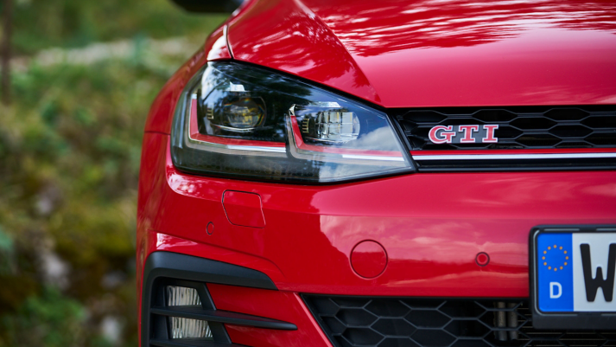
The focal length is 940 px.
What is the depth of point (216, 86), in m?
1.50
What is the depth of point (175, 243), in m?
1.45
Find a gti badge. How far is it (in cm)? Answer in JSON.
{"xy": [463, 134], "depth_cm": 136.1}
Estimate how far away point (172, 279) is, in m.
1.47
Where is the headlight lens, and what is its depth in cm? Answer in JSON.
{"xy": [279, 130], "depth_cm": 142.5}
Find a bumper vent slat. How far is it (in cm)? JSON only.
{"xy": [223, 317], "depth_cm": 140.8}
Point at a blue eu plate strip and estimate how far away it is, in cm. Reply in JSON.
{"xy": [555, 272], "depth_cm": 129.2}
